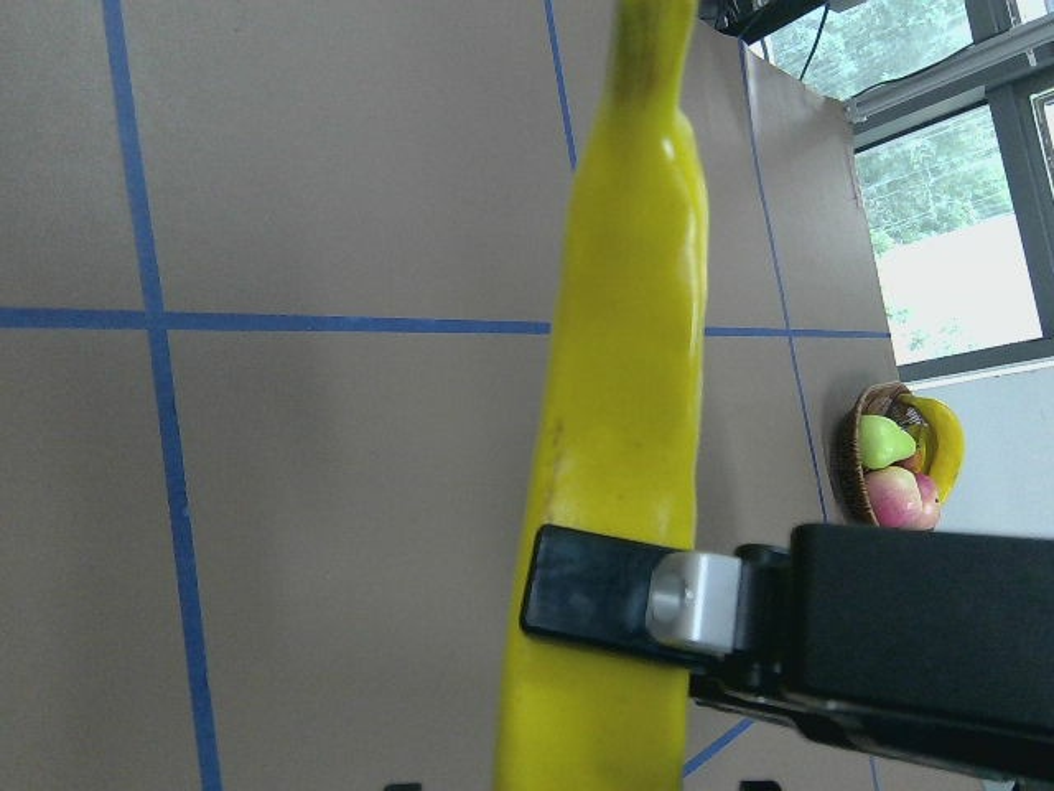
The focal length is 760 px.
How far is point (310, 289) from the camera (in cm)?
47.9
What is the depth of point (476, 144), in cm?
61.2
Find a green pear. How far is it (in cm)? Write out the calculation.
Location: (886, 444)
Endpoints: (886, 417), (886, 465)
Size in the image = 465 - 417 = 48 px
Physical size ≈ 6.2 cm
Depth = focal length * physical size / size in the image = 760 * 6.2 / 48 = 98.2 cm
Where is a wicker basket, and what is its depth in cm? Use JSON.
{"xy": [876, 399], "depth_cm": 108.3}
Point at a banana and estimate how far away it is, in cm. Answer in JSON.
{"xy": [590, 720], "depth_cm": 13.6}
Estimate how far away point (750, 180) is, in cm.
97.2
